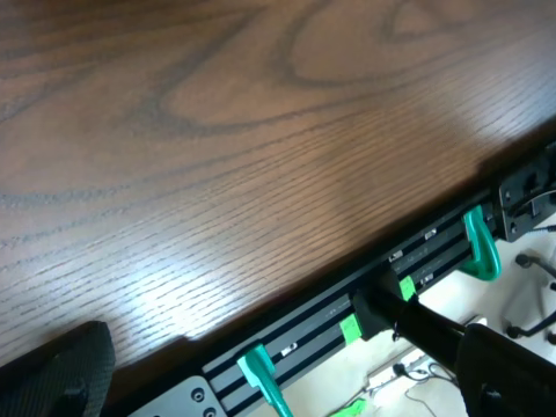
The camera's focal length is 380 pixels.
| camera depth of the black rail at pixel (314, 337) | 0.302 m |
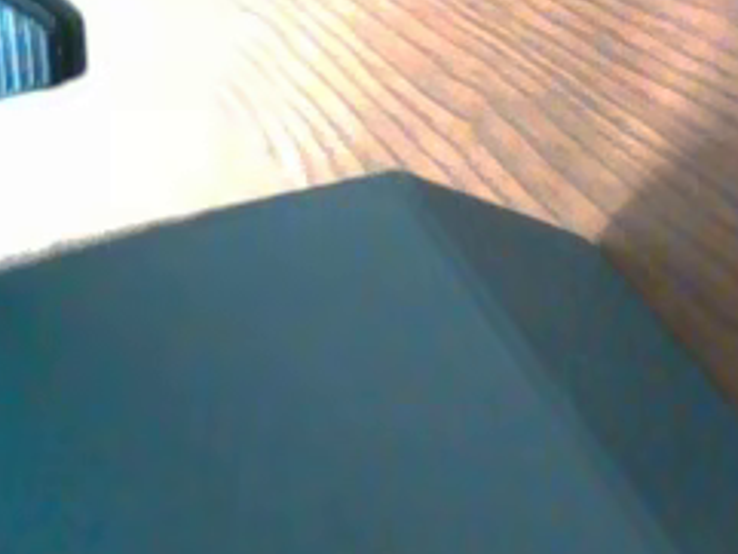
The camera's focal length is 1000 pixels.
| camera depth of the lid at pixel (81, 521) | 0.174 m |
